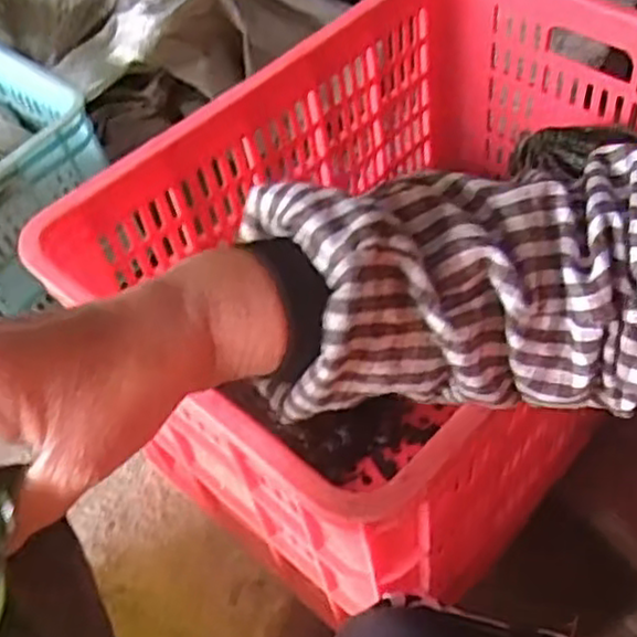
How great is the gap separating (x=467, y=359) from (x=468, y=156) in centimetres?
68.9

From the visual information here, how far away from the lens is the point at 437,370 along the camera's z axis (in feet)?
1.061

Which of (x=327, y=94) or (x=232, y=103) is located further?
(x=327, y=94)

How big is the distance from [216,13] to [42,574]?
3.768ft

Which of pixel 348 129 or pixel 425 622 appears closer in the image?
pixel 425 622

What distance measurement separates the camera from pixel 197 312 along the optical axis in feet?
0.919

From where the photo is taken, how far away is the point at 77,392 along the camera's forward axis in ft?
0.858

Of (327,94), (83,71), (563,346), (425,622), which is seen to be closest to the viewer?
(563,346)

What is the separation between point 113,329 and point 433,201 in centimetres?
13.2

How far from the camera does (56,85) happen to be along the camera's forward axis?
1.122 m

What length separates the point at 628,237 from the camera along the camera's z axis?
1.013 ft

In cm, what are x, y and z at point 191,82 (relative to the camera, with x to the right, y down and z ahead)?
(-21.0, -39.5, 135.3)

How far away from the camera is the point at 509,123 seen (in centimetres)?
89.8

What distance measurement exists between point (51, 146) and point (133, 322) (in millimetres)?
859

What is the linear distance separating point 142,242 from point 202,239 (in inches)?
2.80

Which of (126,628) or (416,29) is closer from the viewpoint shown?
(126,628)

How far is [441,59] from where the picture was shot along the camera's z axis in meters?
0.848

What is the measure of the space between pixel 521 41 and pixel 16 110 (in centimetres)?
82.6

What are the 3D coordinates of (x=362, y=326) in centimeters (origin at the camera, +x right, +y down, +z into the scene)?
(1.7, 0.3, 29.2)

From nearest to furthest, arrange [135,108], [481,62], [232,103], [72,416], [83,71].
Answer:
[72,416], [232,103], [481,62], [83,71], [135,108]

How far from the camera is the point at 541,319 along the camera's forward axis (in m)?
0.318

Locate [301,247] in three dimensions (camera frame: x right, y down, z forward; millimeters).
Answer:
(-6, -26, 298)

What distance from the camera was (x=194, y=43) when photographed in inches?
50.66
